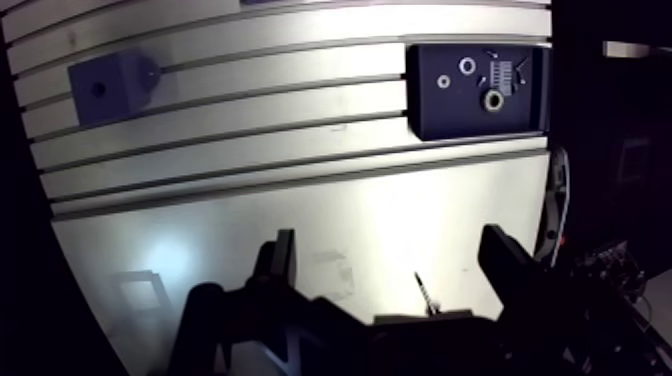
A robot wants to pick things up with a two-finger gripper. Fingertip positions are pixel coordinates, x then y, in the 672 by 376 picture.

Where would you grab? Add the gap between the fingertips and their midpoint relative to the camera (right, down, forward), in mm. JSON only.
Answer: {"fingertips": [[108, 49], [121, 119]], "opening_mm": 89, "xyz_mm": [-249, -129, 400]}

